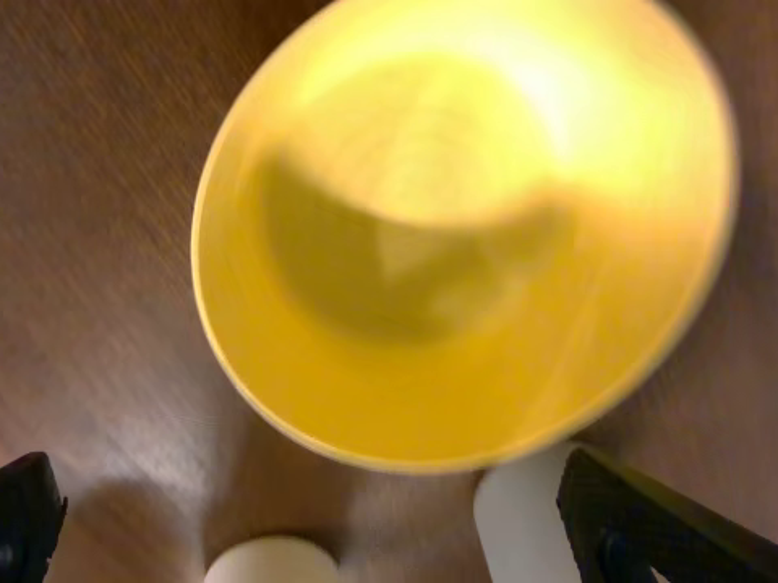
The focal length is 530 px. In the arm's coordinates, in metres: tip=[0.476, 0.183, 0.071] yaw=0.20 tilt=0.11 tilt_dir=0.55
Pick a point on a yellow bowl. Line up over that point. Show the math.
Yellow bowl: pixel (467, 203)
Going straight down, the gripper lands at: (289, 310)
Offset right in the picture ~ 0.054 m
Offset up in the picture ~ 0.031 m
Picture right, in the arm's axes = (cos(yaw), sin(yaw)) = (cos(0.20), sin(0.20)) = (0.980, 0.199)
Picture up, in the arm's axes = (-sin(yaw), cos(yaw)) = (-0.199, 0.980)
Move = offset right * picture right + offset up * picture up = 0.054 * (0.980, 0.199) + 0.031 * (-0.199, 0.980) = (0.047, 0.041) m
New position = tip + move = (0.476, 0.183) + (0.047, 0.041) = (0.523, 0.224) m
Distance to move = sqrt(0.047**2 + 0.041**2) = 0.062 m
Lined up before moving (within 0.02 m)? 0.062 >= 0.02, so no
